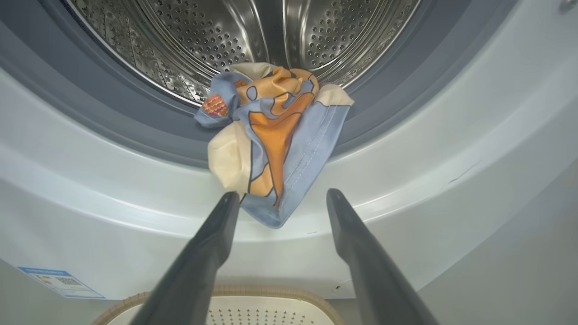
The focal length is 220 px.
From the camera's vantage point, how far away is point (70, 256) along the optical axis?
0.23 metres

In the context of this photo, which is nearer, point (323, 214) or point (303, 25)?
point (323, 214)

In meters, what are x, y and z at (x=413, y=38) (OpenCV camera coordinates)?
(0.084, -0.078, 0.141)

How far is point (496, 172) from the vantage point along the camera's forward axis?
167mm

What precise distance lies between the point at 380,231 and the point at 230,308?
20.9cm

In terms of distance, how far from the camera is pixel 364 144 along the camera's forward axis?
0.560ft

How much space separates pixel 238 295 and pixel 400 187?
0.22 meters

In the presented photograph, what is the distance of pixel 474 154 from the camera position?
0.538ft

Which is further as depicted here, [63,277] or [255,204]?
[63,277]

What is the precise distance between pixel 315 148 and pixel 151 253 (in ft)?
0.69

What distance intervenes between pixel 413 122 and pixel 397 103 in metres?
0.03

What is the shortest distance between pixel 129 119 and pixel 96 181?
0.07 metres

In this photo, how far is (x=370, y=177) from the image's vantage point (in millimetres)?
190

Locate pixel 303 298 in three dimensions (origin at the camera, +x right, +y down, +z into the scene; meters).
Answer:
(0.020, 0.165, 0.254)

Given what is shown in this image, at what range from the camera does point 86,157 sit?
0.17 meters

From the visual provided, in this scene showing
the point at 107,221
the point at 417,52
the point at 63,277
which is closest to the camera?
the point at 417,52

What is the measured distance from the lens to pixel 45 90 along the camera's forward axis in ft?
0.42

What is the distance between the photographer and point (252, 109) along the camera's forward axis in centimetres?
15.8

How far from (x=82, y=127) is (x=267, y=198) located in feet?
0.45

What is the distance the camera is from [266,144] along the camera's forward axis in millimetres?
148

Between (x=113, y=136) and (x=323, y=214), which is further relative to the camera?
(x=323, y=214)

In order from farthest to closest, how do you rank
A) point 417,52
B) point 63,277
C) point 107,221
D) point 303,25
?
point 303,25, point 63,277, point 107,221, point 417,52

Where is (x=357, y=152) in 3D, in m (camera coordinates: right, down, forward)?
(0.057, -0.004, 0.175)
